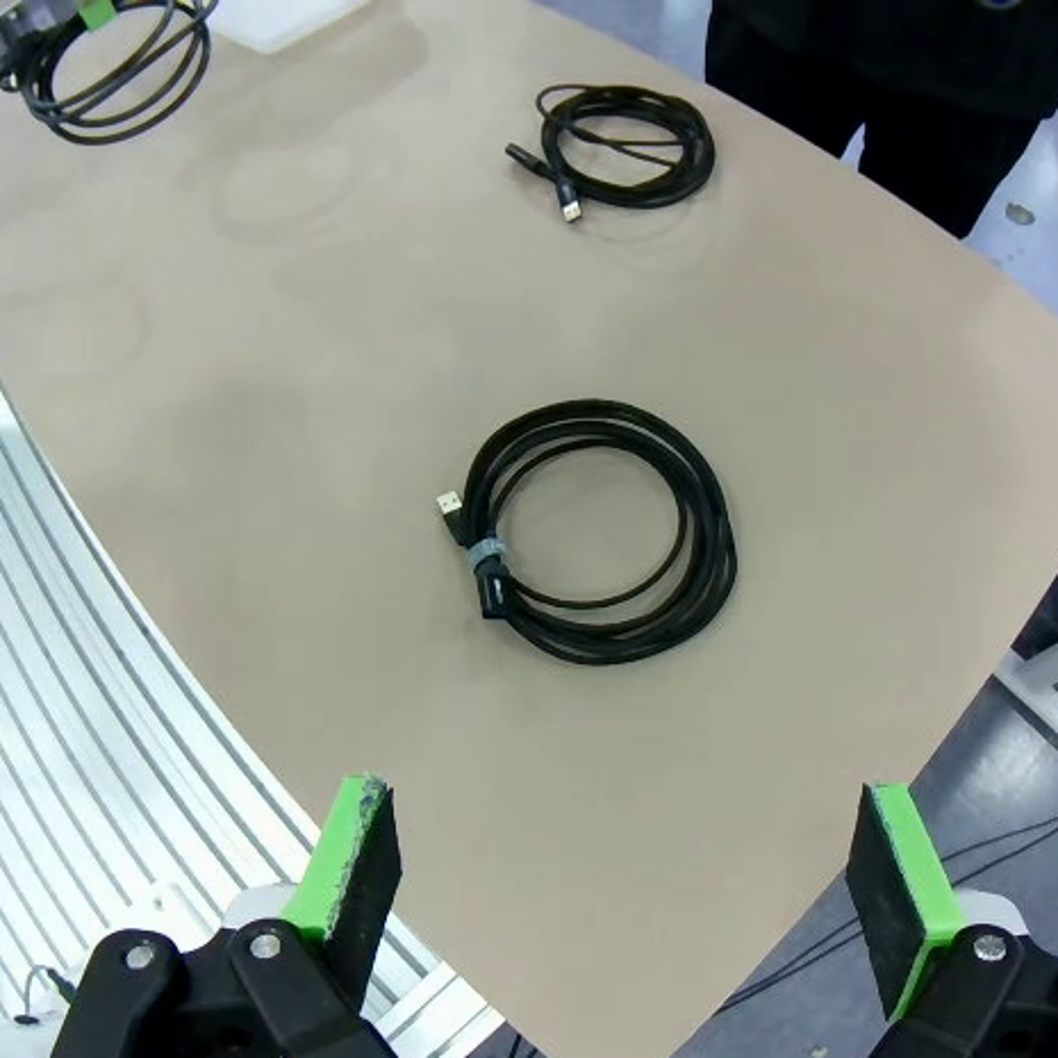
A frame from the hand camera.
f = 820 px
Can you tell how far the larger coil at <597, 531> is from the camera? 47.5 centimetres
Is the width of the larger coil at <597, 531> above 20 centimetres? no
